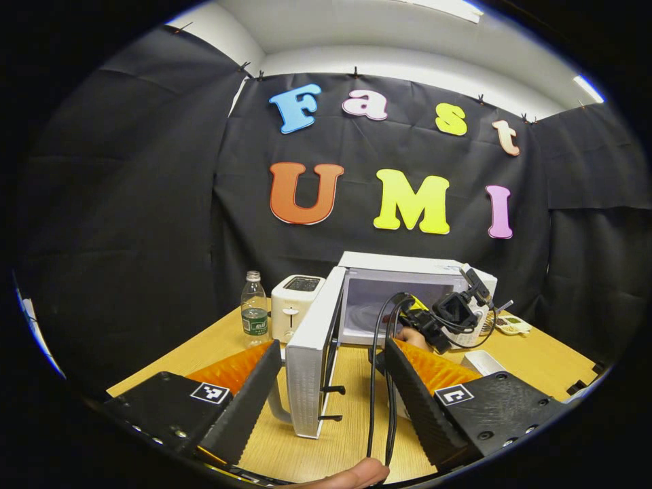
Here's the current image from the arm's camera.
<question>Pixel (x=352, y=367) is how far from the camera?
[A] 51 mm [B] 398 mm [C] 200 mm [D] 101 mm</question>
<answer>[B] 398 mm</answer>
<question>Which of these is closer to the viewer: pixel (x=180, y=284) or pixel (x=229, y=197)?
[A] pixel (x=180, y=284) [B] pixel (x=229, y=197)</question>
<answer>[A] pixel (x=180, y=284)</answer>
<question>Estimate the camera's range to pixel (x=413, y=322).
[A] 308 mm [B] 1405 mm [C] 3002 mm [D] 658 mm</question>
<answer>[A] 308 mm</answer>
<question>Which is nearer in depth, pixel (x=259, y=99) or pixel (x=449, y=370)?
[A] pixel (x=449, y=370) [B] pixel (x=259, y=99)</question>
<answer>[A] pixel (x=449, y=370)</answer>
<question>please estimate depth for pixel (x=200, y=227)
[A] 2442 mm [B] 1363 mm [C] 760 mm</question>
<answer>[C] 760 mm</answer>
